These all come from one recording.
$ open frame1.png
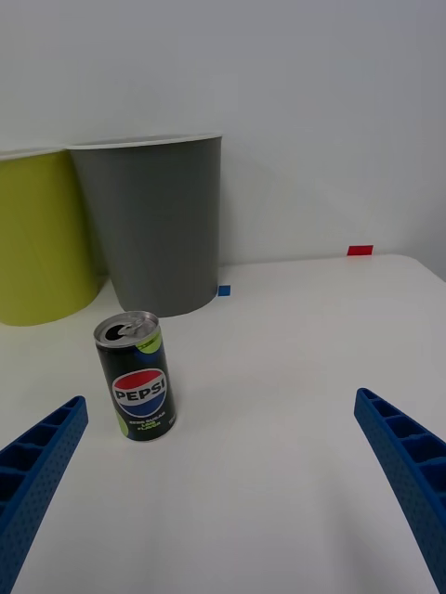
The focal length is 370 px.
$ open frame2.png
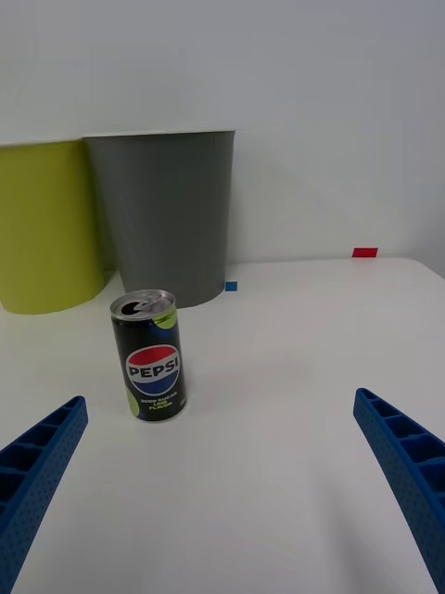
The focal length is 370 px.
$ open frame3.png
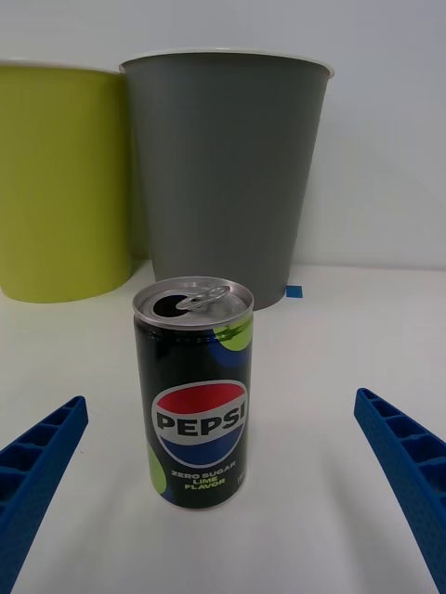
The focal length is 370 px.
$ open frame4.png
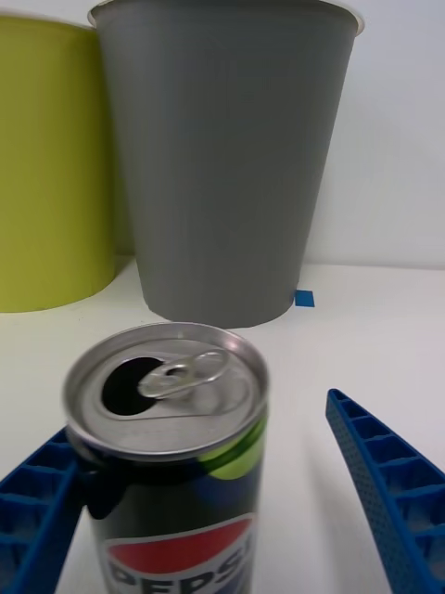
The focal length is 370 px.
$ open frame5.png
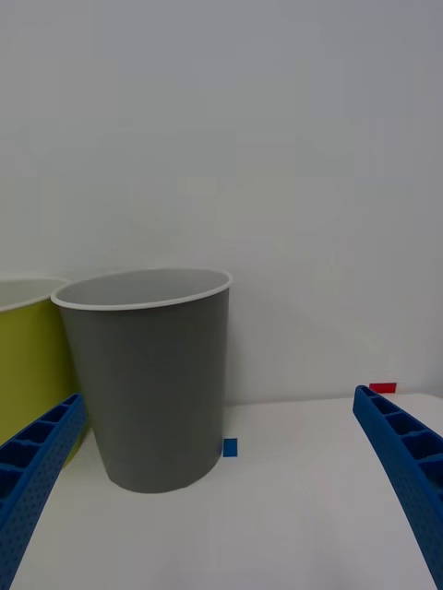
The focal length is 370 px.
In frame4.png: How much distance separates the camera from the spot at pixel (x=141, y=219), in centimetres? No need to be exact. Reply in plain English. Looks like 30 cm.
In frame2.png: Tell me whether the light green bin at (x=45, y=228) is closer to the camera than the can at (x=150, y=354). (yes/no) No.
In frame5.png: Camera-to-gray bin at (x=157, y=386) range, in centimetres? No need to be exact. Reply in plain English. Depth: 37 cm.
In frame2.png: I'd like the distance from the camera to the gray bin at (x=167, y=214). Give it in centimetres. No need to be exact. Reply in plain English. It's about 45 cm away.
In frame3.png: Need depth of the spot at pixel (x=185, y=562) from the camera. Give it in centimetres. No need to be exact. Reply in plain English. 15 cm or so.
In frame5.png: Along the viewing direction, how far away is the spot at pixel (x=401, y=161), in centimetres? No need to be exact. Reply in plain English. 48 cm, roughly.
